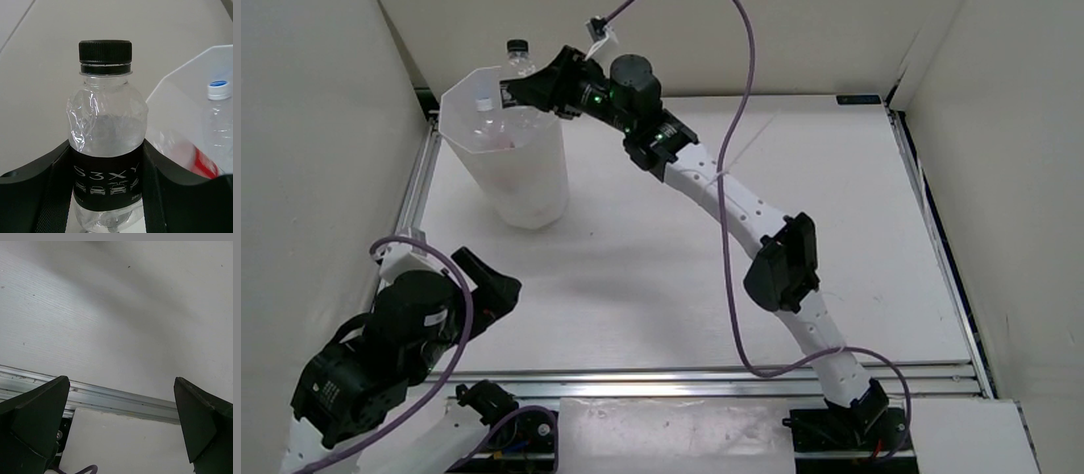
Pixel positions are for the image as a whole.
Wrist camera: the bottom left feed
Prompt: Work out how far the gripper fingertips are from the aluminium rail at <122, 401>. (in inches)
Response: roughly 12.4 inches

